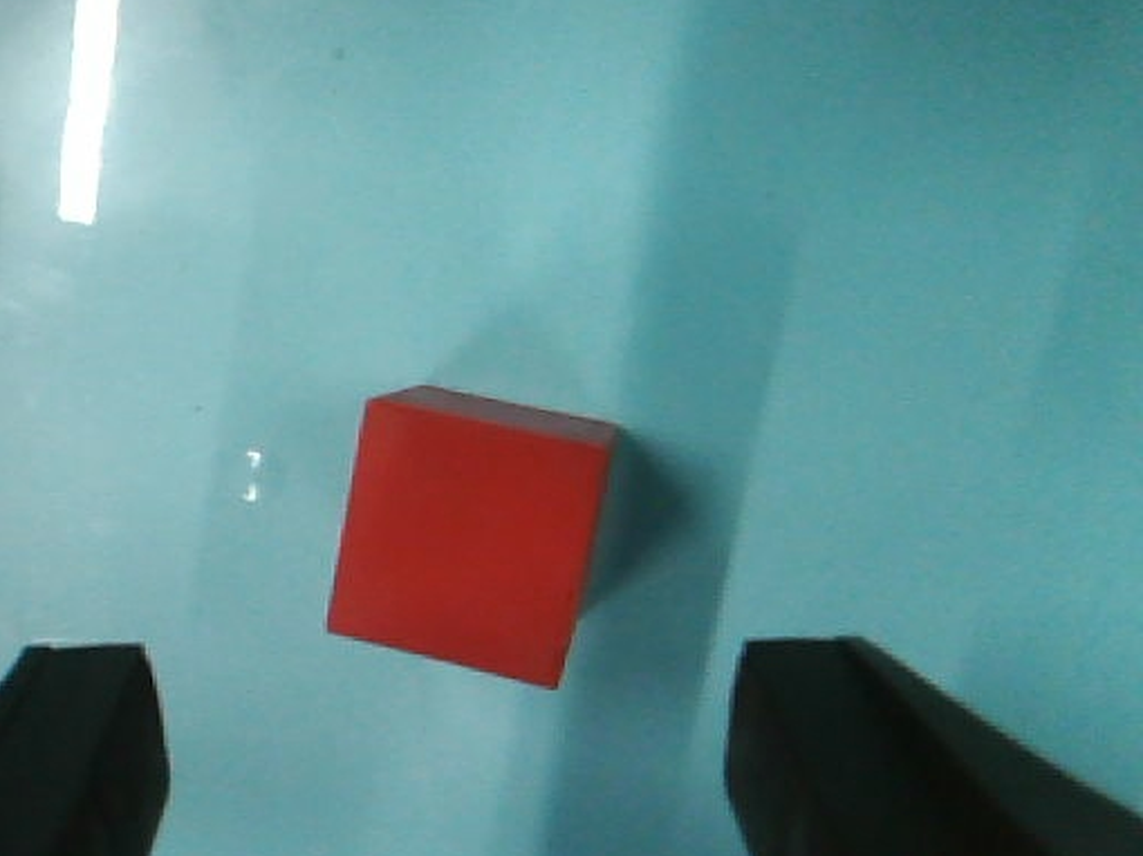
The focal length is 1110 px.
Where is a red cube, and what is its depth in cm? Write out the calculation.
Position in the image: (478, 491)
Edges: (347, 508), (591, 557)
Apparent size = sqrt((591 - 347)^2 + (557 - 508)^2) = 249 px
Actual size ≈ 3.4 cm
Depth = focal length * actual size / apparent size = 1110 * 3.4 / 249 = 15.2 cm
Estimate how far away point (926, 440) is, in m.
0.184
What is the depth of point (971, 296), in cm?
18.1
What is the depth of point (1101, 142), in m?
0.176
